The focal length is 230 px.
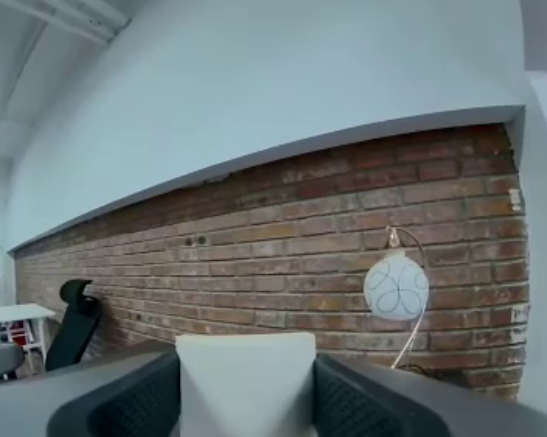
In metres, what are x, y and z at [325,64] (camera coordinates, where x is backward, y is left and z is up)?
(-0.628, -0.157, 0.446)

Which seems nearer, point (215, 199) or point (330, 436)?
point (330, 436)

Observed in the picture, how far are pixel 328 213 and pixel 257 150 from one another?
0.285 metres

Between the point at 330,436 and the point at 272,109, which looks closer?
the point at 330,436

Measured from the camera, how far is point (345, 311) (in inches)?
25.65

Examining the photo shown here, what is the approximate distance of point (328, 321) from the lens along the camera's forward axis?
0.666 meters

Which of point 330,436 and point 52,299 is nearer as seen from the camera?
point 330,436

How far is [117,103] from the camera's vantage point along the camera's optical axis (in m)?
1.092

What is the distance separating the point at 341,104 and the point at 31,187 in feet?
10.046

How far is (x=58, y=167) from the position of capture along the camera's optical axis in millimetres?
1426

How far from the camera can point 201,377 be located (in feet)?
0.263

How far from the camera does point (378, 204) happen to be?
66.1 centimetres

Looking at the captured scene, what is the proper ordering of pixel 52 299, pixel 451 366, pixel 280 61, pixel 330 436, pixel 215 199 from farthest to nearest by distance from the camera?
1. pixel 52 299
2. pixel 215 199
3. pixel 280 61
4. pixel 451 366
5. pixel 330 436

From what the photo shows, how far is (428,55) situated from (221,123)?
64.0 cm

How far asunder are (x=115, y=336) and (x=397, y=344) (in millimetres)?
1407

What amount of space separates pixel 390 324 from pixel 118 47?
6.939 ft

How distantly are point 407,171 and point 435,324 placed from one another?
431mm

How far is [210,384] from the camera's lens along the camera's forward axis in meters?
0.079

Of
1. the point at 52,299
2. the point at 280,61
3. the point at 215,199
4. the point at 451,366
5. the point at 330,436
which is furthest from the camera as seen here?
the point at 52,299

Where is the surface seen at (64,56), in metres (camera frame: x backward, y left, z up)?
(-1.544, 1.946, 1.654)

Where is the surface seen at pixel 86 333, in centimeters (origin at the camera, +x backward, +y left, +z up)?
(-89.0, 95.3, -57.5)

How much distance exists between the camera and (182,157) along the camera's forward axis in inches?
31.60

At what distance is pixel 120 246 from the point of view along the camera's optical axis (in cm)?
112.8
